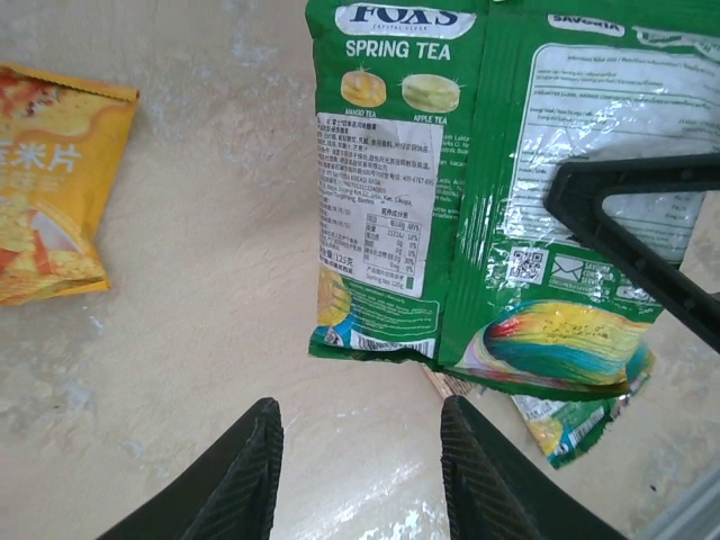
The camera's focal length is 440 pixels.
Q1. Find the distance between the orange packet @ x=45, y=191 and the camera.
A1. I'd estimate 24.0 cm.

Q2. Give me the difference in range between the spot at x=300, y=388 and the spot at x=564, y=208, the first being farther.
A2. About 16.7 cm.

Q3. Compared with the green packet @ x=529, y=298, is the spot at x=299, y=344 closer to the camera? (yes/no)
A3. no

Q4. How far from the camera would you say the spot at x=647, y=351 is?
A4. It's 36.1 cm away.

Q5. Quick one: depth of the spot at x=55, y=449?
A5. About 25.2 cm.

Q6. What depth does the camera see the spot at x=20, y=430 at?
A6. It's about 24.8 cm away.

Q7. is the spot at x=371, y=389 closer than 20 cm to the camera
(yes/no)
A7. no

